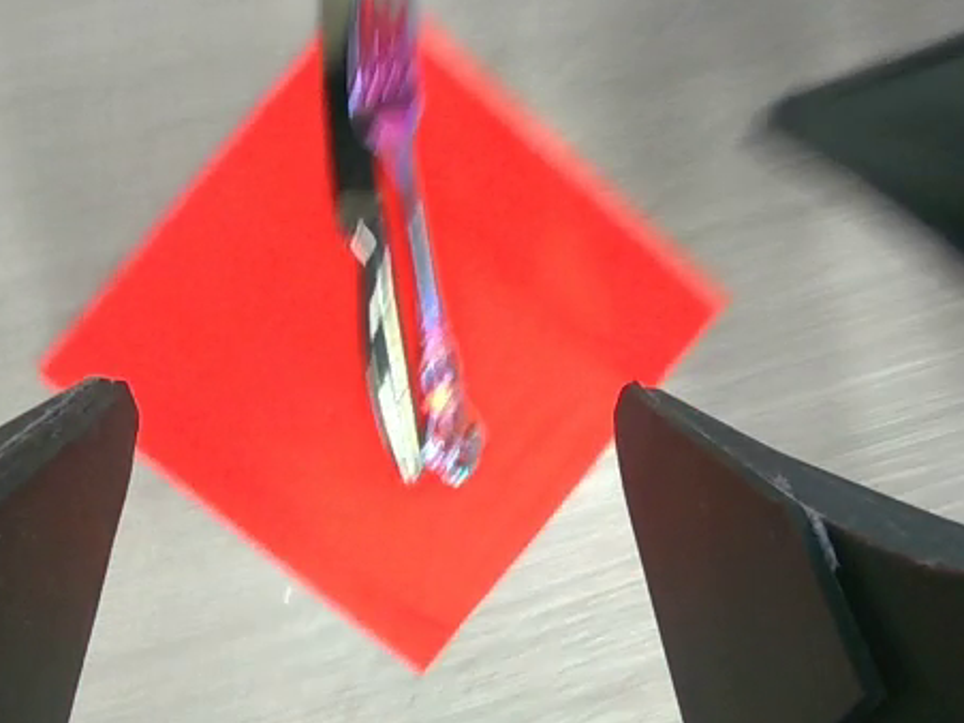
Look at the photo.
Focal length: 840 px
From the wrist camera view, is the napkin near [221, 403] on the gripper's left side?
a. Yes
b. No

a. Yes

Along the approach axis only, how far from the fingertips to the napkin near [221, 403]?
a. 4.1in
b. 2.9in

a. 4.1in

